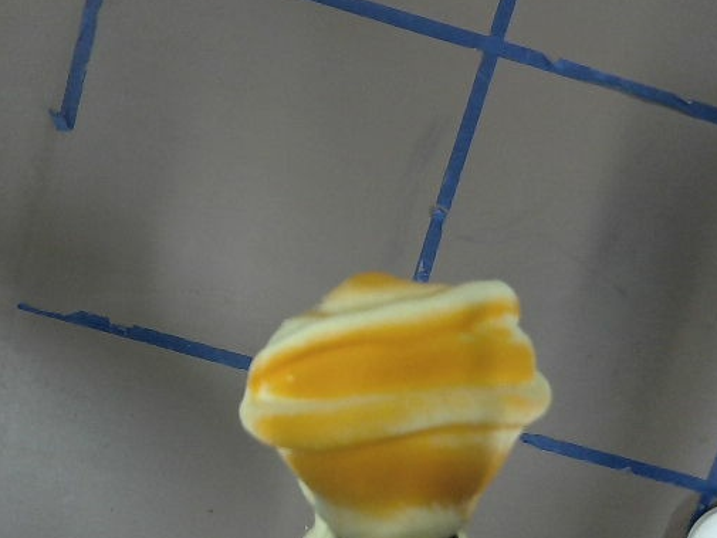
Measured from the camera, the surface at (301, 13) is 0.410 metres away.
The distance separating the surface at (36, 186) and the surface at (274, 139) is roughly 0.155 metres.
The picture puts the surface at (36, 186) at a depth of 0.416 metres.
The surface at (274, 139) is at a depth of 0.419 metres.
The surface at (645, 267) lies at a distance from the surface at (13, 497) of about 0.452 metres.
